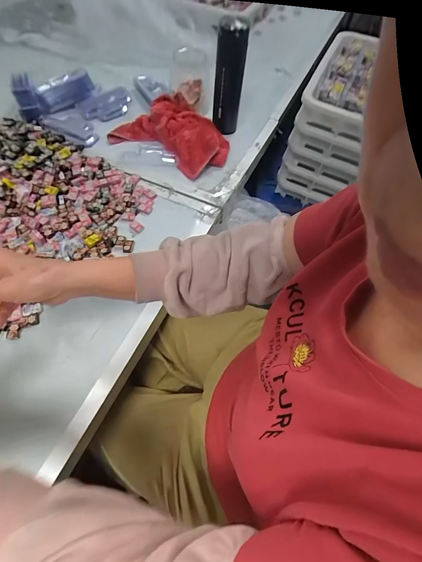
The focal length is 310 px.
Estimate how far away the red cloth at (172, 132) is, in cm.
71.0
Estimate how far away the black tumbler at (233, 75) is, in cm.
70.2
